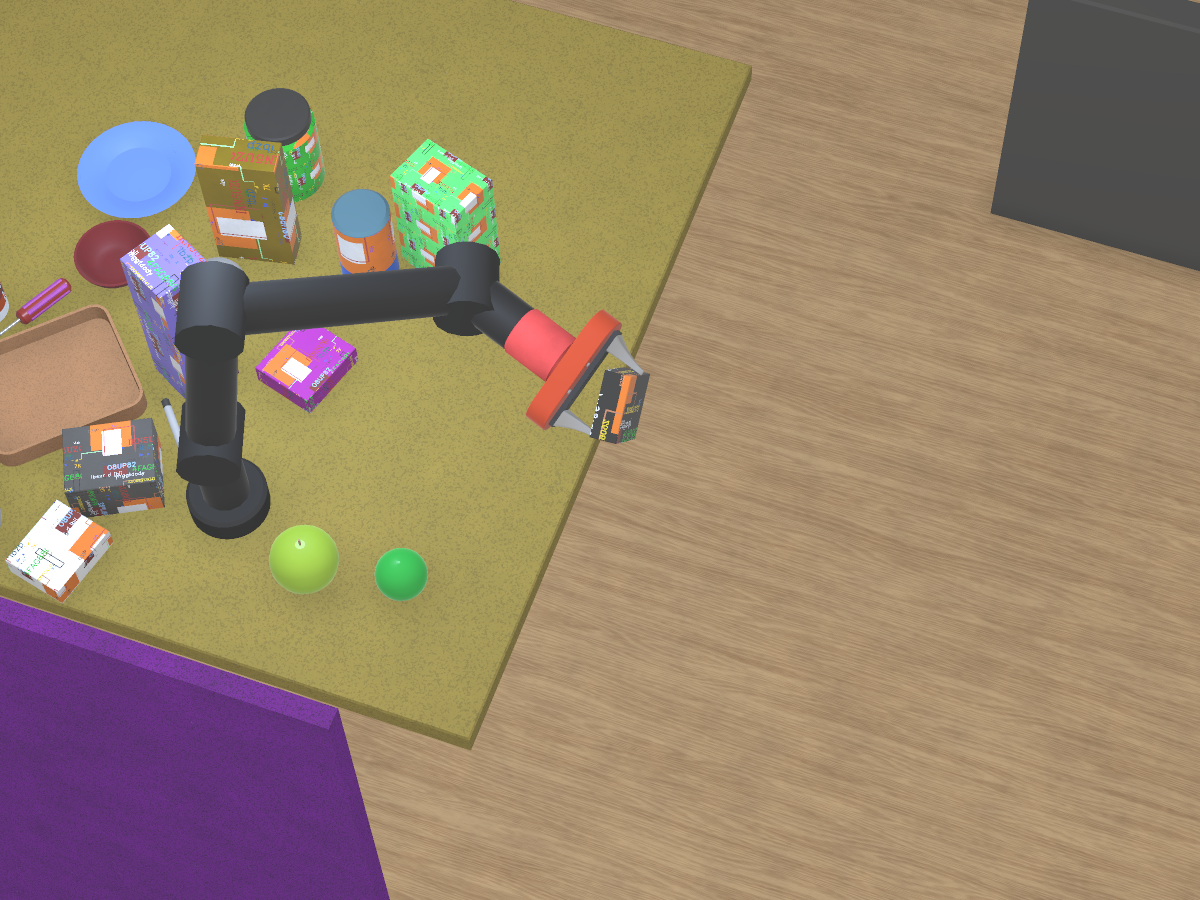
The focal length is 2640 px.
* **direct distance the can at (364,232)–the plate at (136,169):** 0.36 m
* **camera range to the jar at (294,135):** 2.98 m
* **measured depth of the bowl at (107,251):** 3.05 m
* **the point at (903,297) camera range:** 3.94 m
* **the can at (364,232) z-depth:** 2.92 m
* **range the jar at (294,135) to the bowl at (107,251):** 0.27 m
